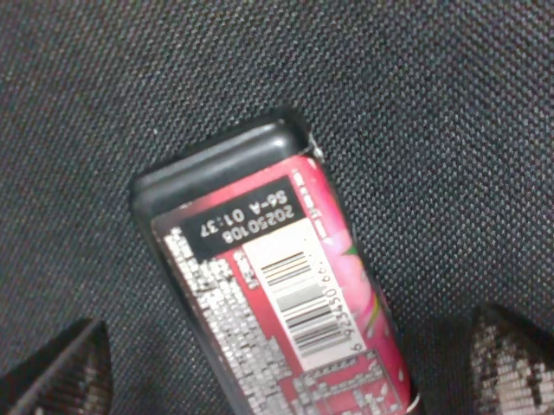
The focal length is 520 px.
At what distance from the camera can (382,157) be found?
0.461 feet

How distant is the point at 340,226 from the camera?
108 millimetres

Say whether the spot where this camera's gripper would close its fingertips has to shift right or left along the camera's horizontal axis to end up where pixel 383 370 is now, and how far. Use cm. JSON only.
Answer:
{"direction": "right", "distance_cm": 1.9}

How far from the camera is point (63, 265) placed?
169 mm

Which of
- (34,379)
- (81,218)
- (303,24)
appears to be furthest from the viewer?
(81,218)

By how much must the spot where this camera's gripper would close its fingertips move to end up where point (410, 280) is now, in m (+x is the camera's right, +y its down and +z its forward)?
(0.034, -0.011, 0.031)

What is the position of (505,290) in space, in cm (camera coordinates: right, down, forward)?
(6.4, 2.2, 14.7)

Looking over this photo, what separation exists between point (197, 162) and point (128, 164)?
5.6 cm

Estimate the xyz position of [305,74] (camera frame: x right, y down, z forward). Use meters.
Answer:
(0.008, -0.036, 0.137)

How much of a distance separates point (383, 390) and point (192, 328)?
44 mm

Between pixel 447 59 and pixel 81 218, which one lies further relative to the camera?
pixel 81 218

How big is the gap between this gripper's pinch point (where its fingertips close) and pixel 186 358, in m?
0.06

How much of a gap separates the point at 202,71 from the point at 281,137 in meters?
0.05

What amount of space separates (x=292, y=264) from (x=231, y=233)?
0.046ft

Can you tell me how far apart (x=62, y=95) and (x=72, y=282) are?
6.0 cm

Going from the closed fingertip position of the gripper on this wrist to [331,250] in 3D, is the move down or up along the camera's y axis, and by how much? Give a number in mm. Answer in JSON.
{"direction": "up", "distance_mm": 23}

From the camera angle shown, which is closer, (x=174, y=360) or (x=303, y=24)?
(x=303, y=24)

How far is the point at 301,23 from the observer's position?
133mm

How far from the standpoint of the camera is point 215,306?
11.2 centimetres

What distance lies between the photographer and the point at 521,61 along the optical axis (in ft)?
0.42

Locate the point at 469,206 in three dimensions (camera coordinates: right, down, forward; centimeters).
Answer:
(5.2, -0.1, 14.1)

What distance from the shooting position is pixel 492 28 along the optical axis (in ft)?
0.41

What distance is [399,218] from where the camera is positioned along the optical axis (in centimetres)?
14.5

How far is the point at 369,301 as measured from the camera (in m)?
0.11

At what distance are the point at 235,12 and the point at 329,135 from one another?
40 mm

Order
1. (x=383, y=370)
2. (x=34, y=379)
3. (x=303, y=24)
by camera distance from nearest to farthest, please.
1. (x=34, y=379)
2. (x=383, y=370)
3. (x=303, y=24)

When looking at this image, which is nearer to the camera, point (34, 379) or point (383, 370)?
point (34, 379)
